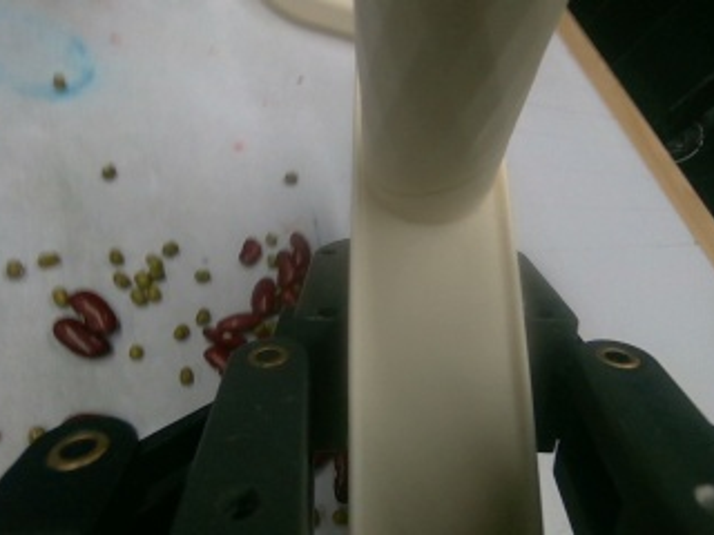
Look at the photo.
### How far would I have to move to get from the point at 146,406 to the point at 353,360 in a straight line, in centimeters? Return JSON.
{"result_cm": 9.3}

### How far would I have to move to get from the point at 400,449 to the point at 253,380 in a straight line, in centimeters? Return JSON.
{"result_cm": 2.3}

### How far would I have to move to get from the point at 520,248 to the point at 518,277 in a straight line, in centimeters? Return JSON.
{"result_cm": 17.7}

### which one is more distant the point at 253,380 or the point at 146,406
Return JSON.
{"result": "point at 146,406"}

### How far does the camera sit from the point at 400,449, in centimeters? Return JSON.
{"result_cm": 7.0}

### Is it the case that the point at 353,360 is closer to the camera than the point at 520,248? Return JSON.
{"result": true}

### distance camera the point at 518,277
Use centimeters. Return JSON.
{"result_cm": 8.2}

